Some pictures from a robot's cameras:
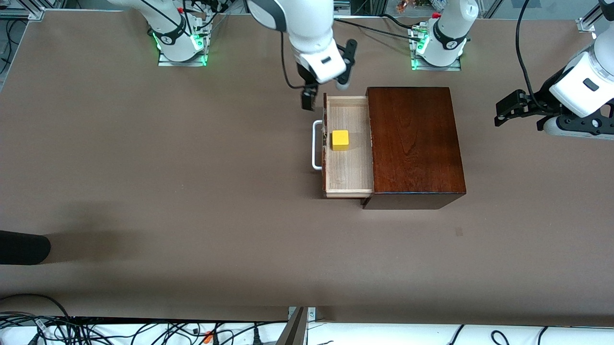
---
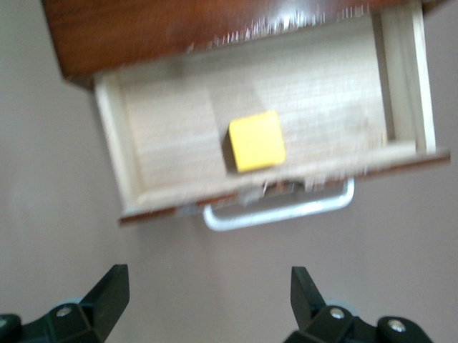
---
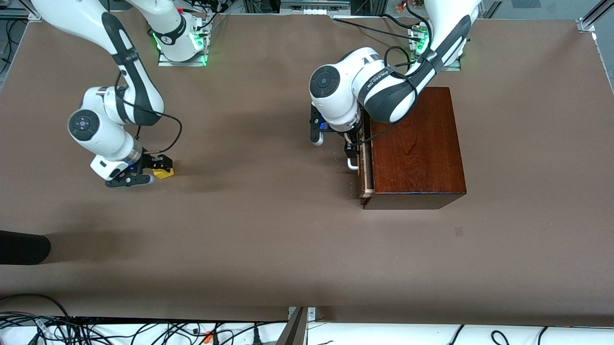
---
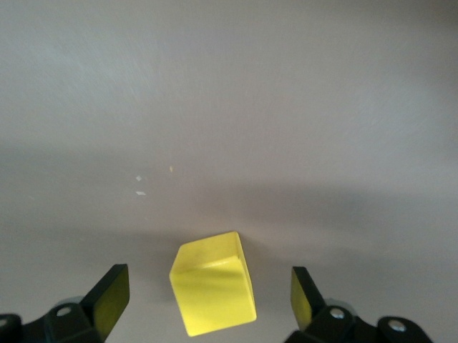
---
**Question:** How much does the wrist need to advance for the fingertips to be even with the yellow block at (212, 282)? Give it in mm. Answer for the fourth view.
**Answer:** 14mm

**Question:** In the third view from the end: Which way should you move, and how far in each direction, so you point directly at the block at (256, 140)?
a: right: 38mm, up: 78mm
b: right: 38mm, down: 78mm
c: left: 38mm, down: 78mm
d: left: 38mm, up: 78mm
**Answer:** a: right: 38mm, up: 78mm

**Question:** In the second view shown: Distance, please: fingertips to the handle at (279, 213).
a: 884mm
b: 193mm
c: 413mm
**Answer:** b: 193mm

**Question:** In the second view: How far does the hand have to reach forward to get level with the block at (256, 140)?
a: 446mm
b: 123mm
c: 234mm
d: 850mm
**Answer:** b: 123mm

